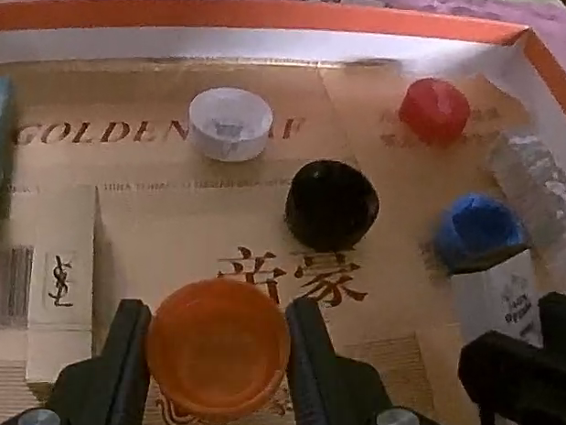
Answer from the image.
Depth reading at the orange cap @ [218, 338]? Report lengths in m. 0.114 m
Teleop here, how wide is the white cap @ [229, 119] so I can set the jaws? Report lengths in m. 0.030 m
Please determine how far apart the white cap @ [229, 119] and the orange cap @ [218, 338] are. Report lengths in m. 0.106 m
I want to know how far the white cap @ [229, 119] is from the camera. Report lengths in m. 0.205 m
